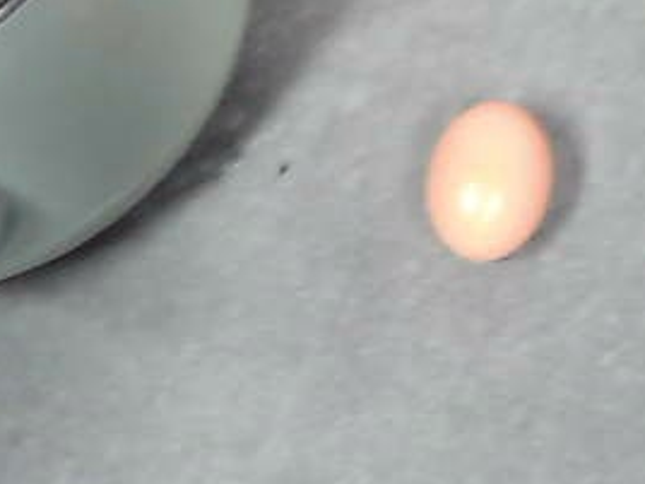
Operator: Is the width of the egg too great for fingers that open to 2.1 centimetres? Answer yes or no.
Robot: yes
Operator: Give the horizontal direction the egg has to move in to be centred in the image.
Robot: left
